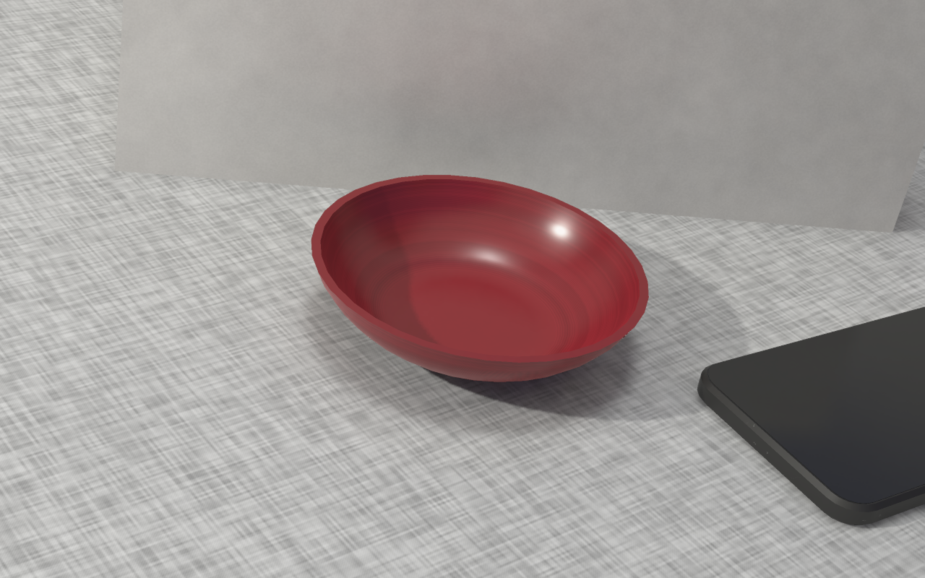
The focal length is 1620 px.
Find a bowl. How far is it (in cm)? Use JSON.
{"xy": [478, 276], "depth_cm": 55.4}
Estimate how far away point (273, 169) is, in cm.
58.9
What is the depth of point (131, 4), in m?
0.547
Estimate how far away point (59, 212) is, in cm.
55.3
